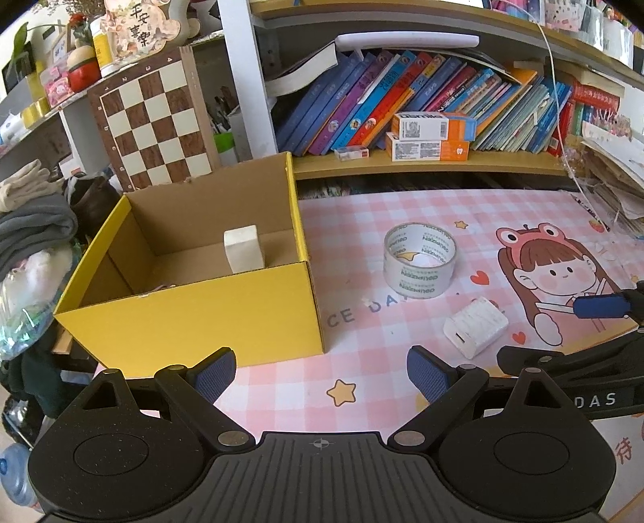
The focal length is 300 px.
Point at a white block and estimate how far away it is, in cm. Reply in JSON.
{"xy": [242, 248], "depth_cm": 33.7}
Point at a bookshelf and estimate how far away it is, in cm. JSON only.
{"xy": [309, 167], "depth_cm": 49.0}
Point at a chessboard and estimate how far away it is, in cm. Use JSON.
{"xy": [151, 113], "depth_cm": 28.3}
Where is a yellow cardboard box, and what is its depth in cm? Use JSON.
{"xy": [162, 235], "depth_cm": 39.1}
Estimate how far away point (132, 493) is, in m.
0.037
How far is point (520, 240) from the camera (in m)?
0.366
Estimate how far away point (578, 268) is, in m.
0.314
